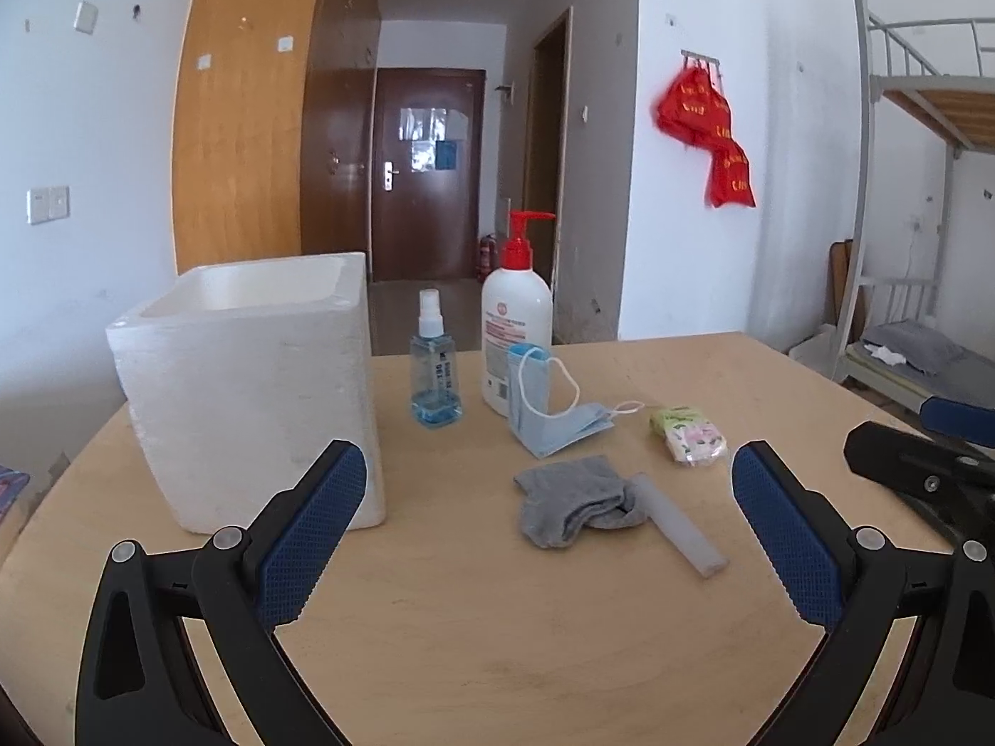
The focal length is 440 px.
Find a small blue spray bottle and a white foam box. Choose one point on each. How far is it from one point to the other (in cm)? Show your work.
Small blue spray bottle: pixel (434, 369), depth ~ 38.7 cm
White foam box: pixel (253, 382), depth ~ 20.4 cm
Offset in the image plane ~ 6.3 cm
Depth offset = 38.7 - 20.4 = 18.3 cm
Distance = sqrt(offset in the image plane**2 + depth offset**2) = sqrt(6.3**2 + 18.3**2) = 19.4 cm
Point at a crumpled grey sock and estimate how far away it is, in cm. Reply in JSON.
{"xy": [577, 500], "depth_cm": 28.4}
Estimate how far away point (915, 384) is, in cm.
109.4
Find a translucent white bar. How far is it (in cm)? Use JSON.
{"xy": [677, 524], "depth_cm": 27.5}
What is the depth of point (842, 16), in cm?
170.5
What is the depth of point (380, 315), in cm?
302.2
